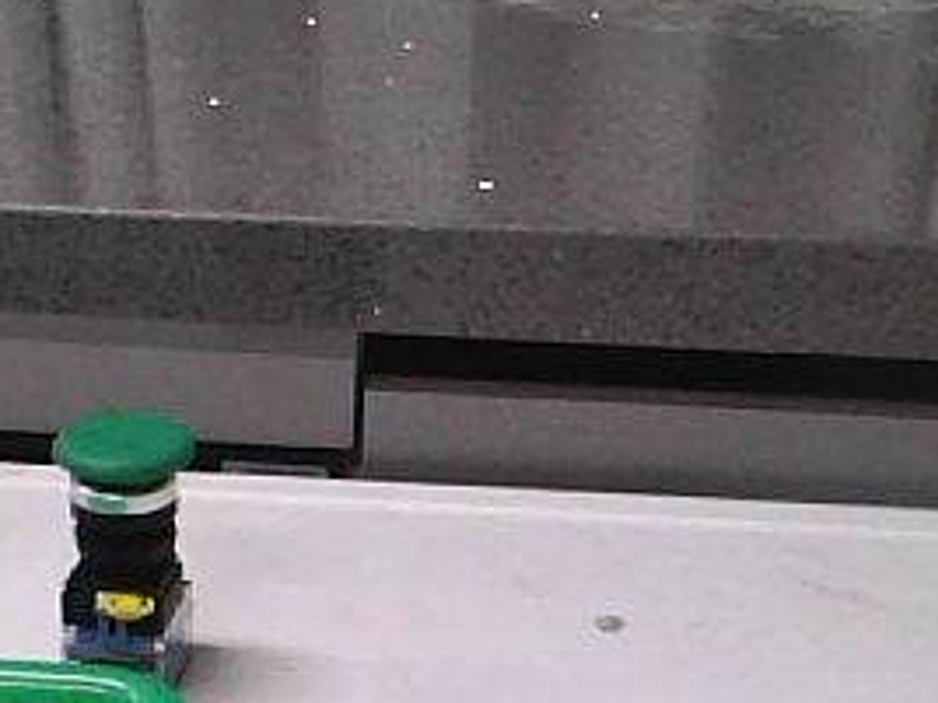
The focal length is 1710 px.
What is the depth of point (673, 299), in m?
0.559
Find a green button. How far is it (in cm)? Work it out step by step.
Position in the image: (113, 449)
Edges: (57, 451), (194, 451)
Span in pixels = 194 − 57 = 137 px
True span ≈ 3.6 cm
Distance from the camera = focal length × true span / span in pixels = 1710 × 3.6 / 137 = 44.9 cm
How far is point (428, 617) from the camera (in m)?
0.521
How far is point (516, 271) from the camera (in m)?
0.562
